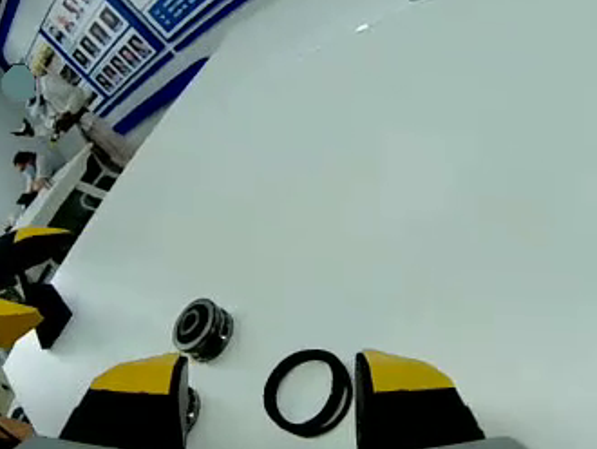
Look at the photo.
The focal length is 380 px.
| pixel 491,352 depth value (inches) | 5.5 |
| pixel 252,183 depth value (inches) | 14.2 |
| pixel 210,390 depth value (inches) | 8.7 |
